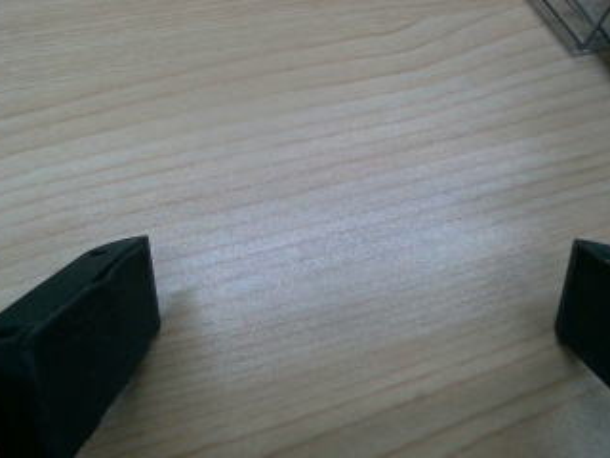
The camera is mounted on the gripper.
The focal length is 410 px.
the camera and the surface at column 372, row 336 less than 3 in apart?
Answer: no
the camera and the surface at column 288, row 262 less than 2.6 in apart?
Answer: no
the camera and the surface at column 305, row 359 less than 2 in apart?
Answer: no
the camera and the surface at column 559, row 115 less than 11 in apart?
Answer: yes
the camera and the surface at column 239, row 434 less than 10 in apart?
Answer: yes
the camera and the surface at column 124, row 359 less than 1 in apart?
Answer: no
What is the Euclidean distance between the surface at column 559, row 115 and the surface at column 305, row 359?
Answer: about 5.2 in
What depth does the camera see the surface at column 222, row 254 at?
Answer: about 5.0 in
